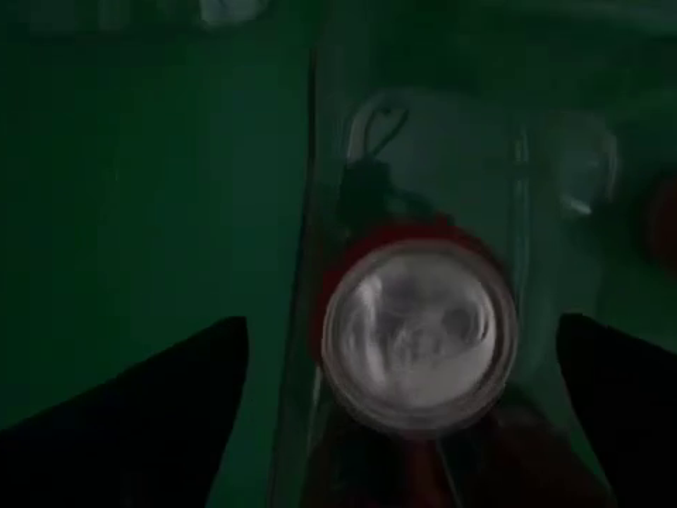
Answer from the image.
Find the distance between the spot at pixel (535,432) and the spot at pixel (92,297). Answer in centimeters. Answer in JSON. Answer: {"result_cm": 25.1}
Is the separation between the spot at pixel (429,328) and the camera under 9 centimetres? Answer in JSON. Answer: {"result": false}
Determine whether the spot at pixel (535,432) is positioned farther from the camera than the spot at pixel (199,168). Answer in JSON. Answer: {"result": false}
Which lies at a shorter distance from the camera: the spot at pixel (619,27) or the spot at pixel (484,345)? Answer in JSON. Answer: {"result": "spot at pixel (484,345)"}
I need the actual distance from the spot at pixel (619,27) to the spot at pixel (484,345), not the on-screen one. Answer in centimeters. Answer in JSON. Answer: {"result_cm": 21.1}
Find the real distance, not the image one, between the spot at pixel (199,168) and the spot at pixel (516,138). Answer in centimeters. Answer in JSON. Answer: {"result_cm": 17.4}
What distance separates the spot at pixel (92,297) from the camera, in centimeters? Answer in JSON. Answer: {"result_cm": 26.8}
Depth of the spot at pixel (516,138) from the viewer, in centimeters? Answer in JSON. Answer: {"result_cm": 24.7}
